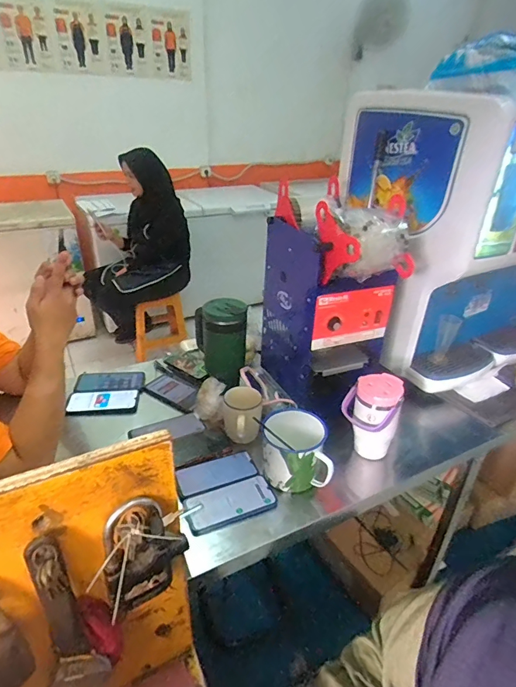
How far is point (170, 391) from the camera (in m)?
1.073
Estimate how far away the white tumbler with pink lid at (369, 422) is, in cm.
89.4
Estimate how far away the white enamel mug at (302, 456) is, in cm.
84.4
